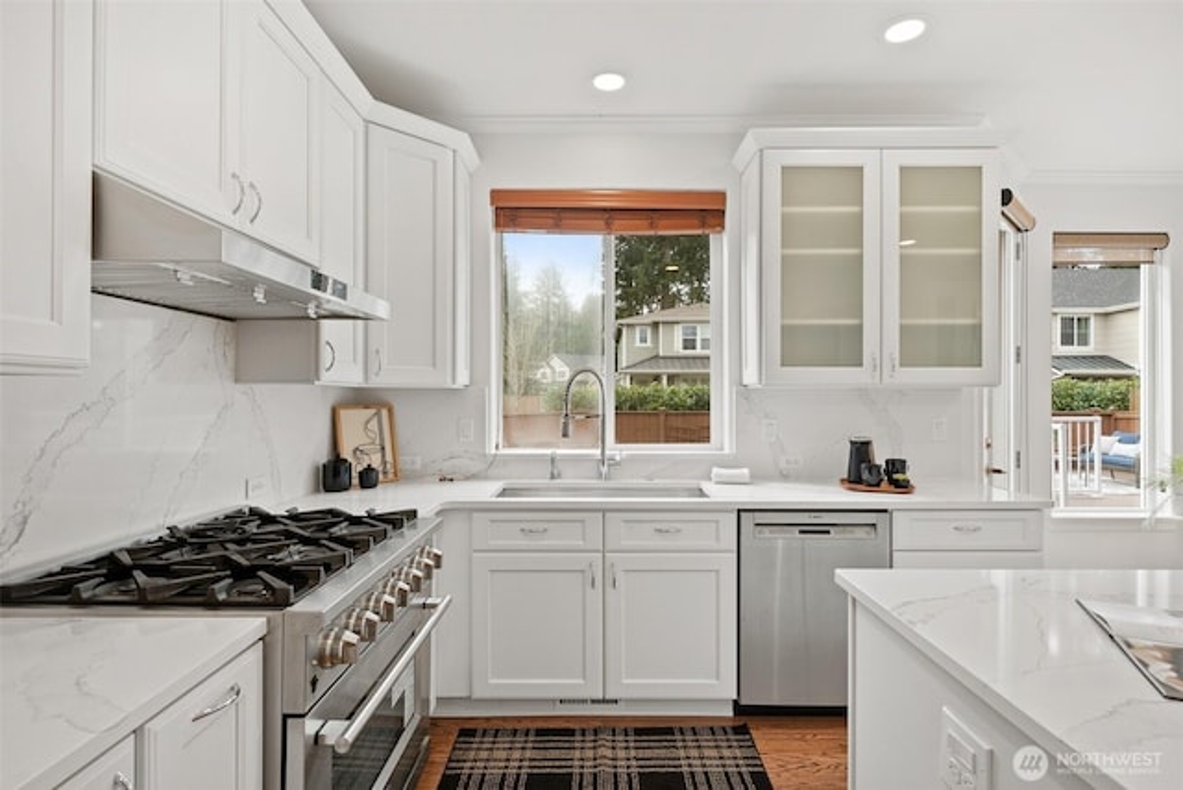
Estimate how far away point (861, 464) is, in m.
2.908
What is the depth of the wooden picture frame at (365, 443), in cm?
302.0
